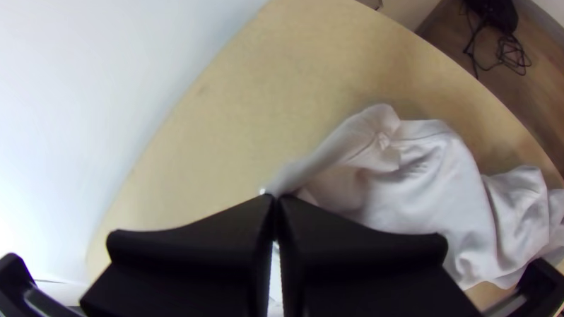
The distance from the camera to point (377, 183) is twenty-three centimetres.
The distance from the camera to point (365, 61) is thirty centimetres.
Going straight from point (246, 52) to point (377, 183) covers thirty-three centimetres.
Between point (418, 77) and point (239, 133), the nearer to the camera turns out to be point (418, 77).
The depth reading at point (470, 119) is twenty-two centimetres.
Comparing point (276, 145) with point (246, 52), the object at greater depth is point (246, 52).
